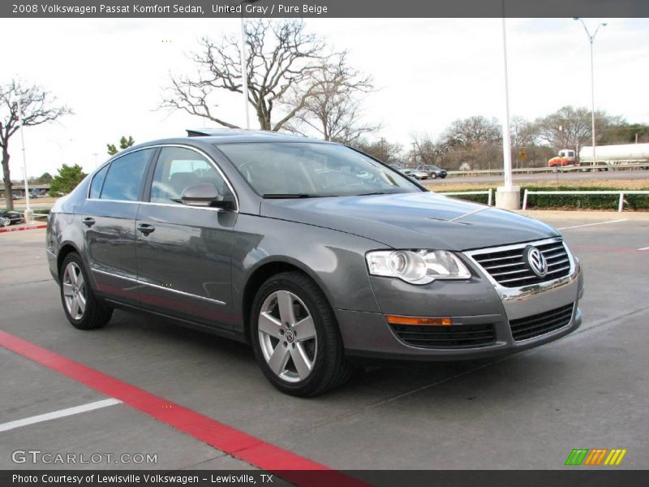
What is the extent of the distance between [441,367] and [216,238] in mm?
1746

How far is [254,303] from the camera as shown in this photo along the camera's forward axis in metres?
4.31

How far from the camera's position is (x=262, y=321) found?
14.0ft

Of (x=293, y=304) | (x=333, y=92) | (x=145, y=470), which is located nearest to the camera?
(x=145, y=470)

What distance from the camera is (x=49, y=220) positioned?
6.82 m

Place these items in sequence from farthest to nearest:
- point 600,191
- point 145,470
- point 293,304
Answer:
point 600,191 > point 293,304 > point 145,470

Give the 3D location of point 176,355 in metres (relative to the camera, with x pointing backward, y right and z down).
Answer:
(-5.35, -1.16, 0.87)

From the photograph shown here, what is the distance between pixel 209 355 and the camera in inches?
209

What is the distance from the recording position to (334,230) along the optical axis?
156 inches

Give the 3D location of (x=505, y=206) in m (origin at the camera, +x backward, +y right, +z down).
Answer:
(-20.77, 5.50, -1.12)

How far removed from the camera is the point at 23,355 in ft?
18.1

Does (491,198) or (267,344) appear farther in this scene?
(491,198)

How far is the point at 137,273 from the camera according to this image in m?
5.32

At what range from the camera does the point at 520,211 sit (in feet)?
66.2

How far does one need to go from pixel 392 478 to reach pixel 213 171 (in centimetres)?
262

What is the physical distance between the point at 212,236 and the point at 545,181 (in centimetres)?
3386

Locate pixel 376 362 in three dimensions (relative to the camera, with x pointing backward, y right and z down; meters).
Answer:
(-3.81, 0.29, 0.66)

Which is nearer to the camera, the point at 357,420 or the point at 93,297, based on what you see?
the point at 357,420

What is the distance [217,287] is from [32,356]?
193 centimetres

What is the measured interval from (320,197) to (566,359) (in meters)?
2.04

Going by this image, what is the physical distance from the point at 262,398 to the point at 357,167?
2.01m

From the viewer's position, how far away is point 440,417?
3.76 m

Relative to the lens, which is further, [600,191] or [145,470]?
[600,191]
